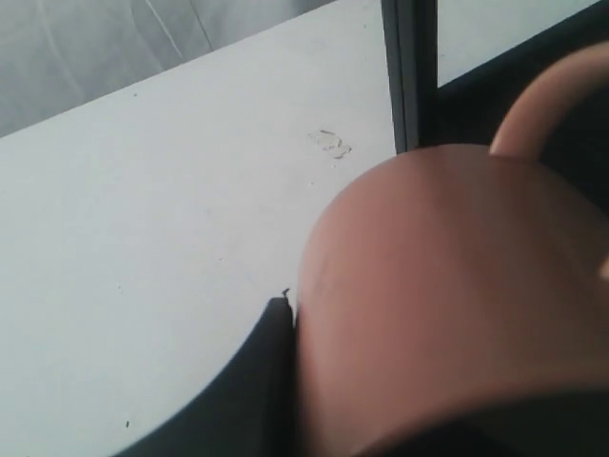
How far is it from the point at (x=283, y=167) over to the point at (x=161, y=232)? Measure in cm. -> About 13.6 cm.
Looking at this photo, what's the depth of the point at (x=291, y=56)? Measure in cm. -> Roughly 58.4 cm from the viewpoint.
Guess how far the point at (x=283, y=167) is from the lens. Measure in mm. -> It's about 477 mm away.
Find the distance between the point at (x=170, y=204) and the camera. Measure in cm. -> Around 47.7 cm.
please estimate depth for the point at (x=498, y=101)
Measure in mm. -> 233 mm.
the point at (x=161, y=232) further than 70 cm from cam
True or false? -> False
